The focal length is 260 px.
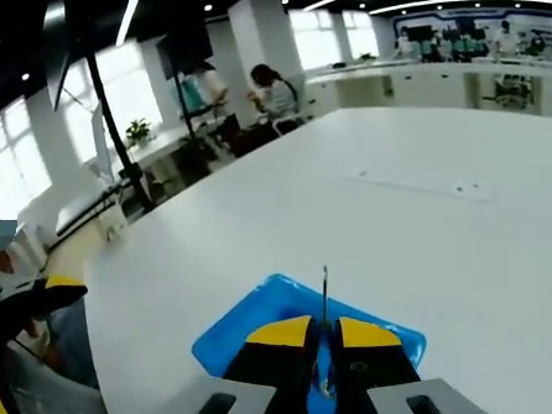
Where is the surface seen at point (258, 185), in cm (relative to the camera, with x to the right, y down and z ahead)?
(-4.3, -4.9, 61.7)

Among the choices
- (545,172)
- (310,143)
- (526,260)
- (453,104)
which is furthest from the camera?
(453,104)

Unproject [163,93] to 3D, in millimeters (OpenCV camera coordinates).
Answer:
(-1943, -1828, 3791)

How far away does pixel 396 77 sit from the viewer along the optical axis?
7.270 ft

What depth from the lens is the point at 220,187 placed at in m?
0.687

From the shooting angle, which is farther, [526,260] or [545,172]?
[545,172]

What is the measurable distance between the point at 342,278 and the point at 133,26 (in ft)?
14.893

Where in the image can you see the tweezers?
[324,302]

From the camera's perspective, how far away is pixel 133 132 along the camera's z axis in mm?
2627

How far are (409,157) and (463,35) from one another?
528.2cm

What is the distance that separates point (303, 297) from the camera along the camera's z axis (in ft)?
0.785

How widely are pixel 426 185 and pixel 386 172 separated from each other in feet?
0.323

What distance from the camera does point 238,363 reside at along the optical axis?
0.222ft

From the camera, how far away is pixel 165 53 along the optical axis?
158.9 centimetres

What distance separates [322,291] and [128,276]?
15.06 inches

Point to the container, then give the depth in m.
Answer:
(232, 331), 0.235 m

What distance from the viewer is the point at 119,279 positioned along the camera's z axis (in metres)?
0.441

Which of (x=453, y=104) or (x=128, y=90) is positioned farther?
(x=128, y=90)

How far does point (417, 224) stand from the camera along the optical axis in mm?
329
